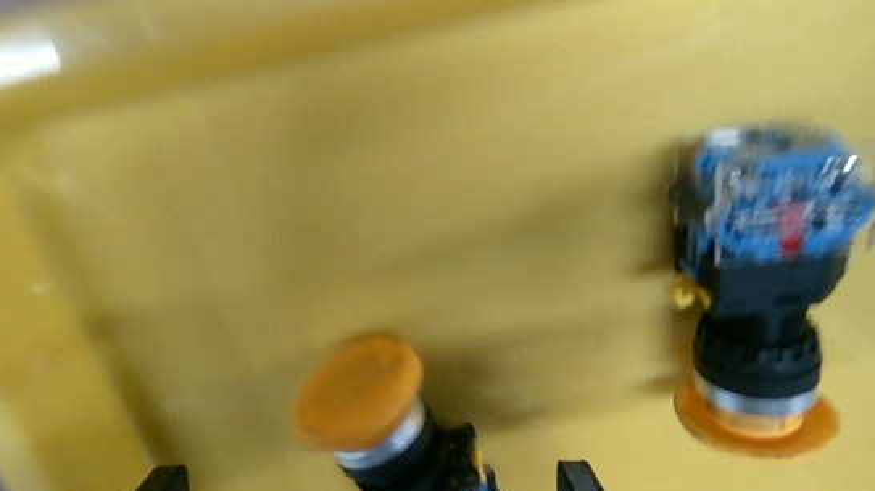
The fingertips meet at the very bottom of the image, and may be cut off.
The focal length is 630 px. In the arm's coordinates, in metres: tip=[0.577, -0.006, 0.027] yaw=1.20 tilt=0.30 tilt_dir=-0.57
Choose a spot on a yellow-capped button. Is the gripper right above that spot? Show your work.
Yellow-capped button: at (408, 477)
Going straight down, the gripper lands at: (373, 472)
Gap right in the image ≈ 0.009 m
Gap up in the image ≈ -0.004 m
Image right, in the arm's axes = (cos(yaw), sin(yaw)) = (cos(1.20), sin(1.20)) = (0.362, 0.932)
Image up, in the arm's axes = (-sin(yaw), cos(yaw)) = (-0.932, 0.362)
Move = gap right * image right + gap up * image up = 0.009 * (0.362, 0.932) + (-0.004) * (-0.932, 0.362) = (0.007, 0.007) m
Target = tip + move = (0.577, -0.006) + (0.007, 0.007) = (0.584, 0.001) m
Distance to move = sqrt(0.007^2 + 0.007^2) = 0.010 m
Lined up (within 0.02 m)? 0.010 < 0.02, so yes
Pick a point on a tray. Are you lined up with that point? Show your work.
Tray: at (219, 37)
Going straight down, the gripper lands at: (373, 472)
Gap right in the image ≈ -0.029 m
Gap up in the image ≈ 0.109 m
Image right, in the arm's axes = (cos(yaw), sin(yaw)) = (cos(1.20), sin(1.20)) = (0.362, 0.932)
Image up, in the arm's axes = (-sin(yaw), cos(yaw)) = (-0.932, 0.362)
Move = gap right * image right + gap up * image up = -0.029 * (0.362, 0.932) + 0.109 * (-0.932, 0.362) = (-0.112, 0.012) m
Target = tip + move = (0.577, -0.006) + (-0.112, 0.012) = (0.465, 0.006) m
Distance to move = sqrt((-0.112)^2 + 0.012^2) = 0.113 m
Lined up (within 0.02 m)? 0.113 >= 0.02, so no
